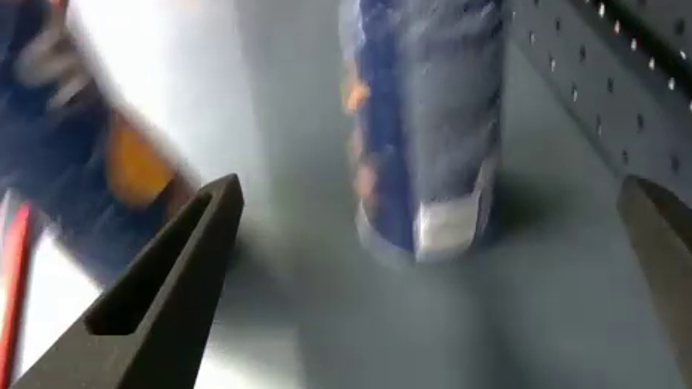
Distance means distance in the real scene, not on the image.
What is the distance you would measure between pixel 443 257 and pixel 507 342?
4.7 centimetres

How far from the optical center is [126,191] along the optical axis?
17.0cm

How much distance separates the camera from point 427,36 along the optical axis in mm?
126

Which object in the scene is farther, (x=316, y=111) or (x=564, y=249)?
(x=316, y=111)

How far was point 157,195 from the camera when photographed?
0.182m

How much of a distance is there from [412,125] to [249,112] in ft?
0.544

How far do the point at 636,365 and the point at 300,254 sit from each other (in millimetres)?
153

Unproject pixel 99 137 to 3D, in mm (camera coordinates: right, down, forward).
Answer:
(-75, -17, 157)

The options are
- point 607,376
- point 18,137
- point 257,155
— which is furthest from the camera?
point 257,155

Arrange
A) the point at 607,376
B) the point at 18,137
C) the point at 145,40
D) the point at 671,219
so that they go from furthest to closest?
the point at 145,40, the point at 607,376, the point at 18,137, the point at 671,219

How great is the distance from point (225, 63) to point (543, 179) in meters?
0.210

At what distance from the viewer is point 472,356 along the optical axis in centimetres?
19.9

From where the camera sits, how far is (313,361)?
0.209 metres

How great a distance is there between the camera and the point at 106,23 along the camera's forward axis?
0.367 metres

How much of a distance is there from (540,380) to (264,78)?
23.0 centimetres

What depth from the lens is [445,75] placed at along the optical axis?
0.445 feet

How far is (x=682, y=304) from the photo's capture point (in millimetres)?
90

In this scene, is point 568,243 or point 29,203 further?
point 568,243

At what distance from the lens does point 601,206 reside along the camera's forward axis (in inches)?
8.91

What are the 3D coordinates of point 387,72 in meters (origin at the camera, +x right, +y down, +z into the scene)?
(0.012, -0.035, 0.140)

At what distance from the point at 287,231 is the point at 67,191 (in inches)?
4.26

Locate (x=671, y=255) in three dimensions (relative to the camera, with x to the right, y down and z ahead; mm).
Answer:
(67, 12, 94)
